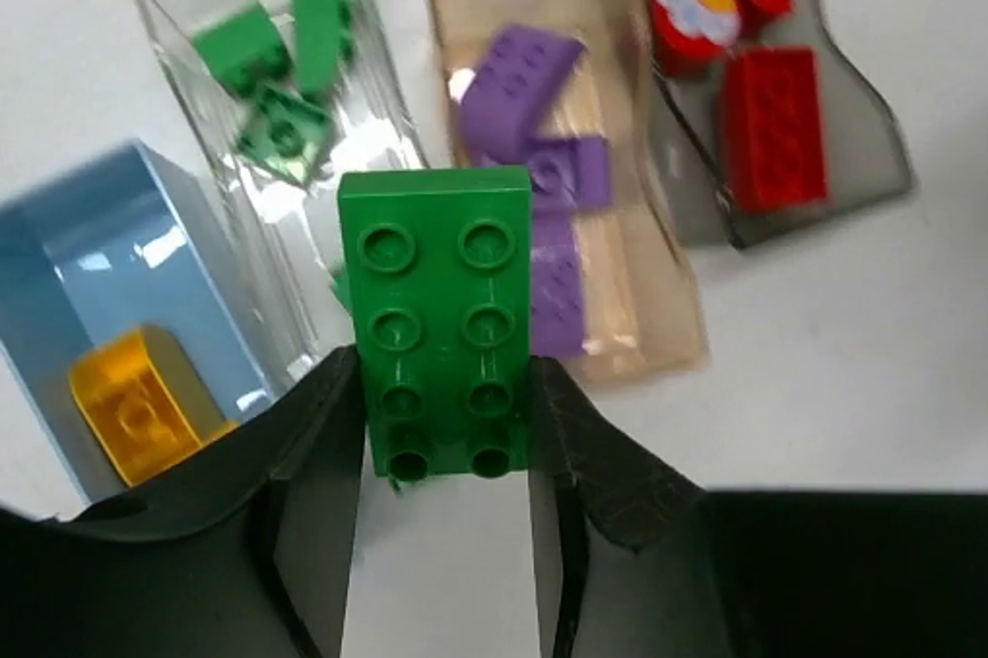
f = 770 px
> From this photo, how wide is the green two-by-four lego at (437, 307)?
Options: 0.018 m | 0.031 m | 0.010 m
0.031 m
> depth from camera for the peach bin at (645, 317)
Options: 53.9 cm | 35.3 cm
35.3 cm
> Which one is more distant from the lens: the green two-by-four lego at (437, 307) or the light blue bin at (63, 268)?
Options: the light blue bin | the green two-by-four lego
the light blue bin
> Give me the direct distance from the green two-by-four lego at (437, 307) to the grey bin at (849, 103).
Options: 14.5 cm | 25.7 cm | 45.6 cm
25.7 cm
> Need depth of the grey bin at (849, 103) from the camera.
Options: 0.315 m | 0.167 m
0.315 m
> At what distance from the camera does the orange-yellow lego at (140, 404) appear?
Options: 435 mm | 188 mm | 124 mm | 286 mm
286 mm
